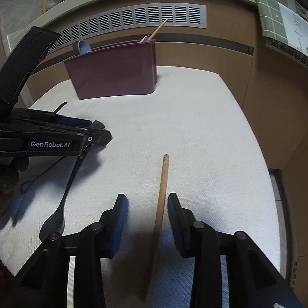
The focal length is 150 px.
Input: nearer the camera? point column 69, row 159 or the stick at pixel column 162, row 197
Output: the stick at pixel column 162, row 197
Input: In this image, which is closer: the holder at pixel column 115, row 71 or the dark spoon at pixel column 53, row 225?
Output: the dark spoon
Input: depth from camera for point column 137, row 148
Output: approximately 17.2 centimetres
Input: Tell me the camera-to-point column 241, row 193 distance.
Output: approximately 12.4 centimetres
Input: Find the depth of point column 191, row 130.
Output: approximately 18.8 centimetres
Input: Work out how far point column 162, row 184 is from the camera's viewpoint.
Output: approximately 13.7 centimetres
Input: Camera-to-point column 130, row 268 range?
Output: approximately 8.7 centimetres
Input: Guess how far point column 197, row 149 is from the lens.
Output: approximately 16.5 centimetres
